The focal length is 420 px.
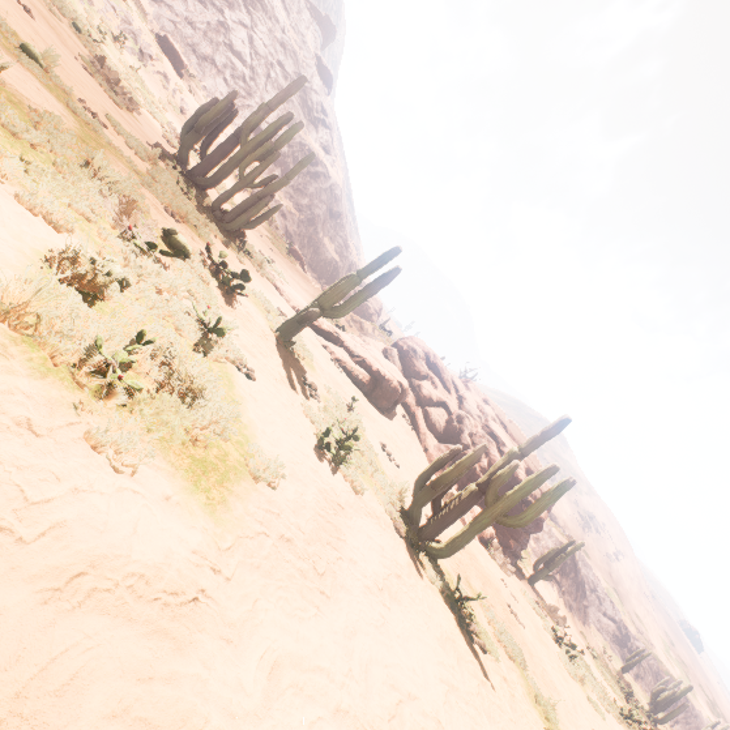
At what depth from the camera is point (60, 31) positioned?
11934 mm

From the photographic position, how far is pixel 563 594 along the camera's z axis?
3060 cm

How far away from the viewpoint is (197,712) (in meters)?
2.22

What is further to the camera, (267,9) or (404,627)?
(267,9)

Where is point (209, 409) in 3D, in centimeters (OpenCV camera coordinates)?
(-158, 44, 426)

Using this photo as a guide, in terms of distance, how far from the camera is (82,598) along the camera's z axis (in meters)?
2.08

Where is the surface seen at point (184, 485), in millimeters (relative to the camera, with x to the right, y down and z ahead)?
(-1426, 940, 3341)

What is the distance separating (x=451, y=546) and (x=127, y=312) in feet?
22.2

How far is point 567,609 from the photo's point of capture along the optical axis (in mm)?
30206

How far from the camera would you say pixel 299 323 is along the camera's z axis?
966cm

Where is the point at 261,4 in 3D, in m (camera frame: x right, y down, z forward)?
(-11.10, -38.78, 42.90)

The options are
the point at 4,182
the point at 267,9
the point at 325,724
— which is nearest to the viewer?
the point at 325,724

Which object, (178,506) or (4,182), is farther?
(4,182)

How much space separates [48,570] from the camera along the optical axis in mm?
2039

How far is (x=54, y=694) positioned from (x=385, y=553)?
5175 millimetres

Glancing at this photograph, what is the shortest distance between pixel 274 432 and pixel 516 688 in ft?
20.8

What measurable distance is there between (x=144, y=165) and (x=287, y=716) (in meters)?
10.9

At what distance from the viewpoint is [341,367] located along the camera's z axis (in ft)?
50.0

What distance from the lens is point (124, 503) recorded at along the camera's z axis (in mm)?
2719

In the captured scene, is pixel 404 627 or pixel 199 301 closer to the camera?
pixel 404 627

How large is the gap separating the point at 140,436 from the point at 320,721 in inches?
92.1

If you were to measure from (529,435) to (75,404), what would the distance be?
8005cm

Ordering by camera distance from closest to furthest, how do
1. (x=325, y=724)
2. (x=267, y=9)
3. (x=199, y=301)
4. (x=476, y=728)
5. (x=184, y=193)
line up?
1. (x=325, y=724)
2. (x=476, y=728)
3. (x=199, y=301)
4. (x=184, y=193)
5. (x=267, y=9)
